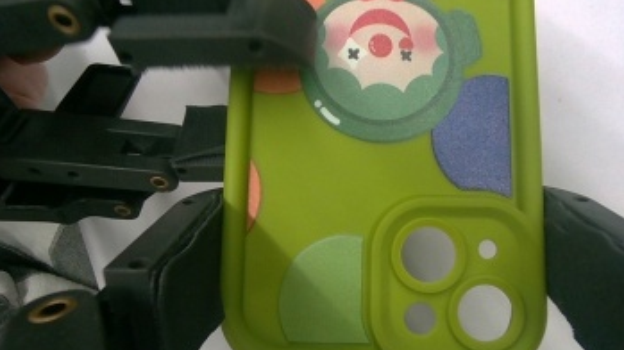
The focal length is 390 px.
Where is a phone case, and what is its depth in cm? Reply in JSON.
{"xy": [385, 250], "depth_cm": 8.1}
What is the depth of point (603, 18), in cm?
18.8
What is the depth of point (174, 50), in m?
0.07
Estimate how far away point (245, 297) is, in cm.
8.3
